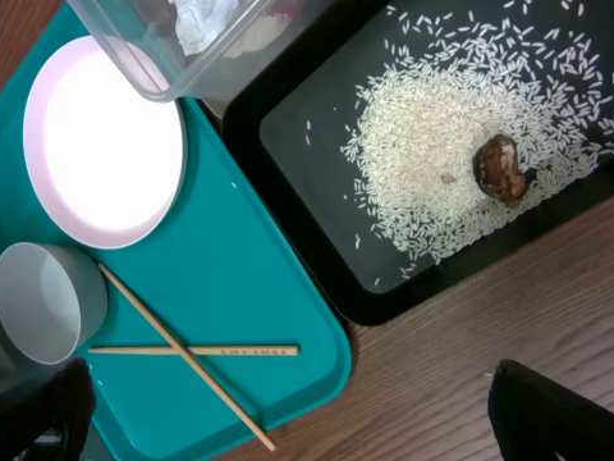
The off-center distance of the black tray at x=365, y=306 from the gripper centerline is 0.055m right.
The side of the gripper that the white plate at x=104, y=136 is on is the left.
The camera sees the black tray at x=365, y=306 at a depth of 0.310m.
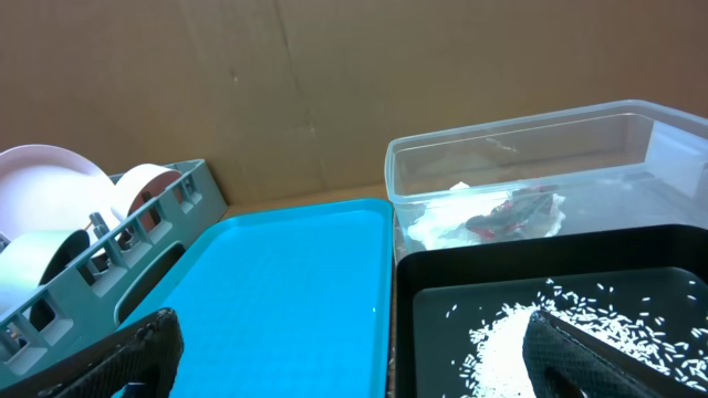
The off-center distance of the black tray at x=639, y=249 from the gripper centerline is 0.261m right.
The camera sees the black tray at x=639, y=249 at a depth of 0.322m.
